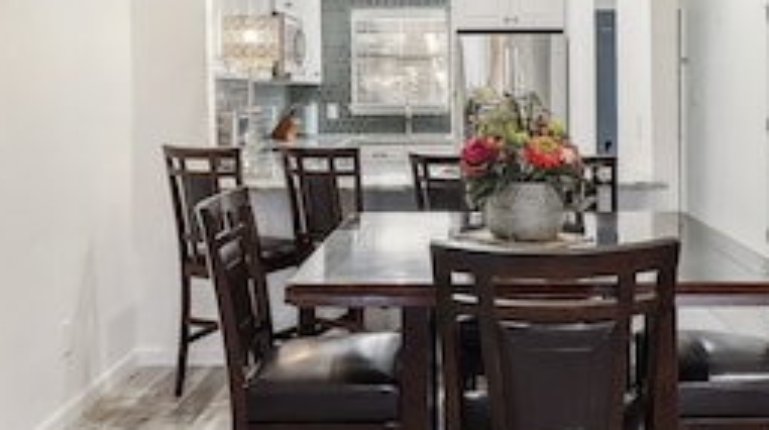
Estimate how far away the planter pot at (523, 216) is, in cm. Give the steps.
Edge pixels: (483, 212), (564, 212)
Physical size ≈ 21.3 cm
Size in the image = 564 − 483 = 81 px
Focal length ≈ 980 px
Distance = focal length × physical size / size in the image = 980 × 21.3 / 81 = 257.7 cm
